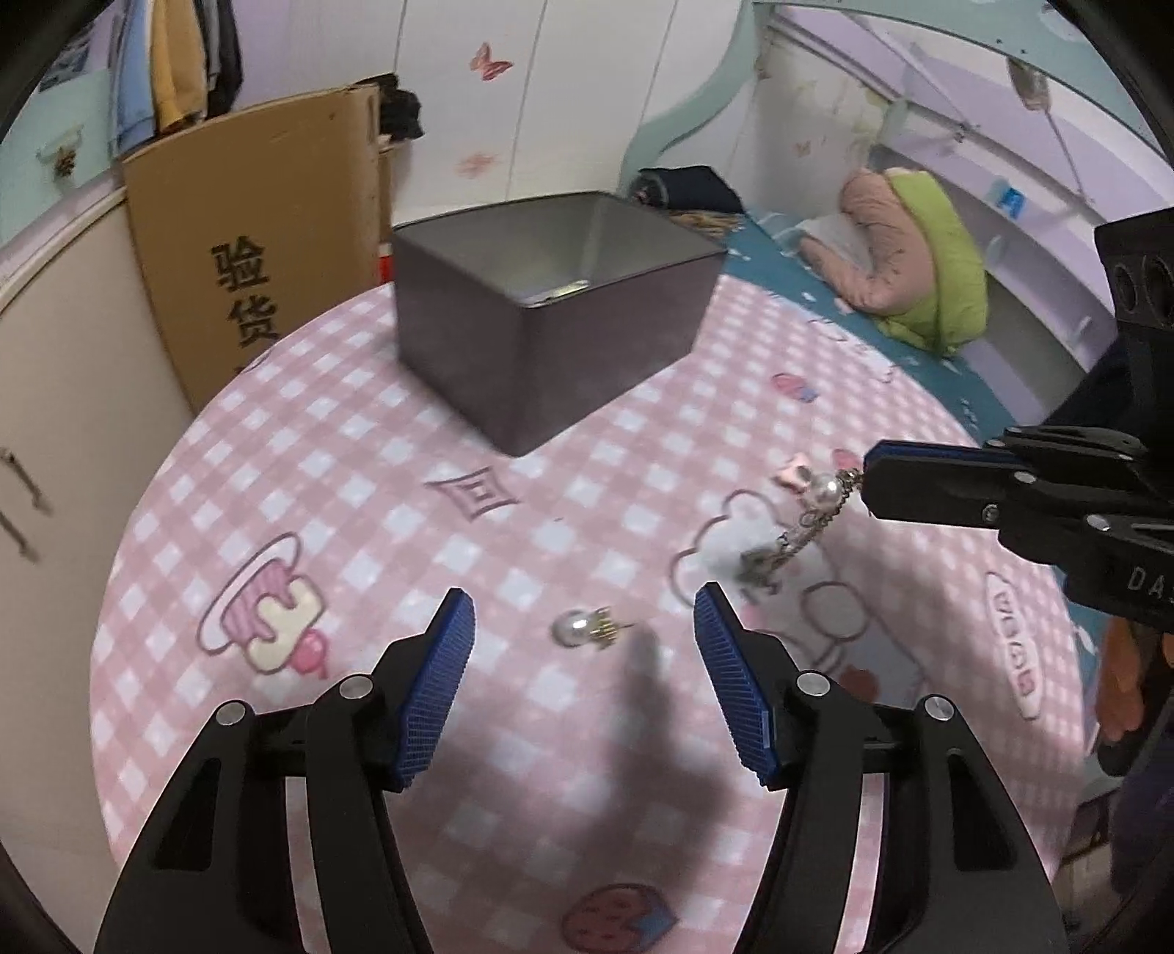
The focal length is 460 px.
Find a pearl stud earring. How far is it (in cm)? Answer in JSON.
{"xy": [584, 630], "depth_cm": 14.1}
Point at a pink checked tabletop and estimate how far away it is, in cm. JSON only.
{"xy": [367, 456], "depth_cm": 16.8}
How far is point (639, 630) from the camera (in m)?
0.14
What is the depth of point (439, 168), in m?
1.09
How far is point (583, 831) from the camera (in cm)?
10.1
